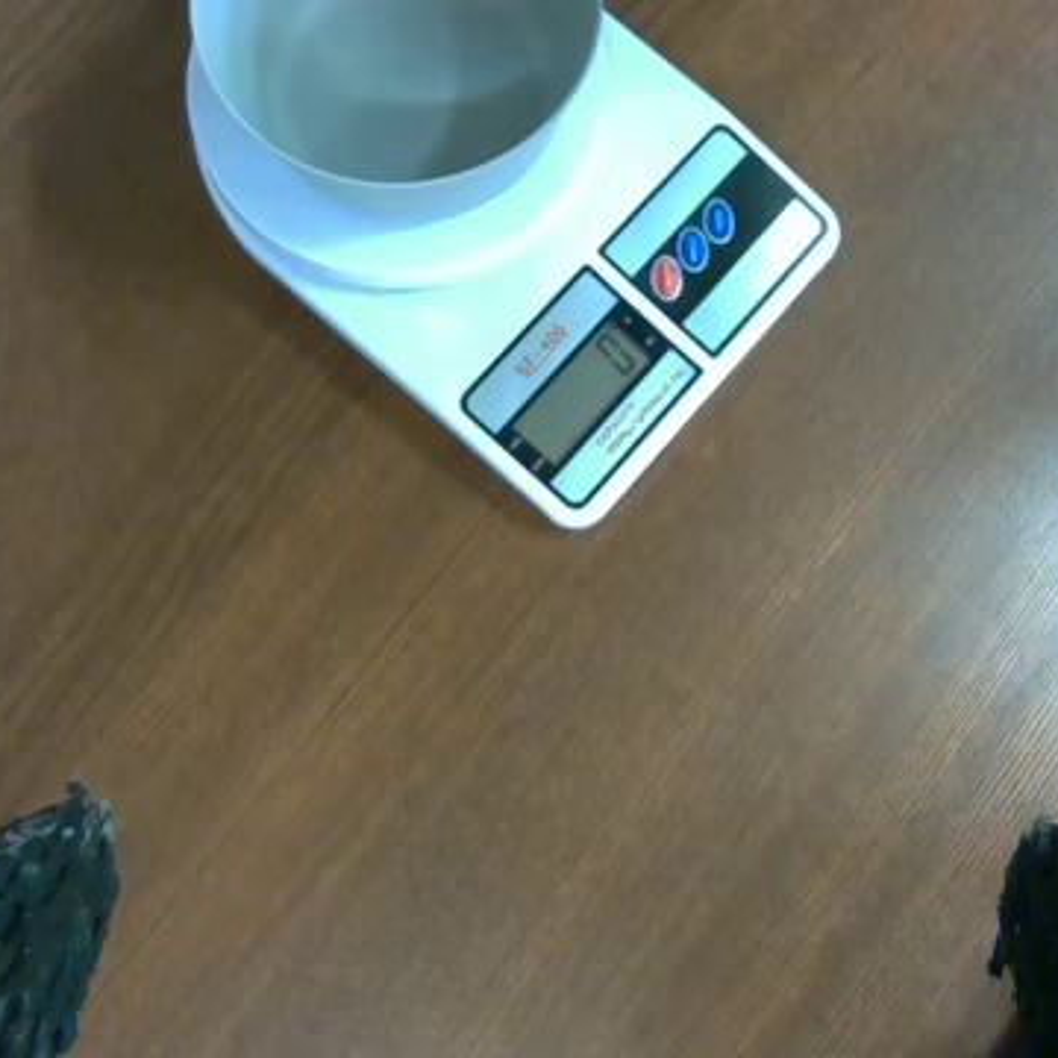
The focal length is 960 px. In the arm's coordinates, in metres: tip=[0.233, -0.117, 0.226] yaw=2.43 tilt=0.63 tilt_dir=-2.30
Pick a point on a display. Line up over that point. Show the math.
Display: pixel (609, 365)
Going straight down, the gripper lands at: (560, 748)
Offset right in the image: about 0.015 m
Offset up in the image: about 0.131 m
Image right, in the arm's axes = (cos(yaw), sin(yaw)) = (cos(2.43), sin(2.43)) = (-0.757, 0.653)
Image up, in the arm's axes = (-sin(yaw), cos(yaw)) = (-0.653, -0.757)
Move = offset right * image right + offset up * image up = 0.015 * (-0.757, 0.653) + 0.131 * (-0.653, -0.757) = (-0.097, -0.089) m
New position = tip + move = (0.233, -0.117) + (-0.097, -0.089) = (0.136, -0.206) m
Distance to move = sqrt((-0.097)^2 + (-0.089)^2) = 0.132 m
Lined up already (within 0.02 m)? 0.132 >= 0.02, so no
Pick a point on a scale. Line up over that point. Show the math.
Scale: pixel (562, 307)
Going straight down, the gripper lands at: (560, 748)
Offset right in the image: about -0.002 m
Offset up in the image: about 0.150 m
Image right, in the arm's axes = (cos(yaw), sin(yaw)) = (cos(2.43), sin(2.43)) = (-0.757, 0.653)
Image up, in the arm's axes = (-sin(yaw), cos(yaw)) = (-0.653, -0.757)
Move = offset right * image right + offset up * image up = -0.002 * (-0.757, 0.653) + 0.150 * (-0.653, -0.757) = (-0.096, -0.115) m
New position = tip + move = (0.233, -0.117) + (-0.096, -0.115) = (0.137, -0.232) m
Distance to move = sqrt((-0.096)^2 + (-0.115)^2) = 0.150 m
Lined up already (within 0.02 m)? 0.150 >= 0.02, so no
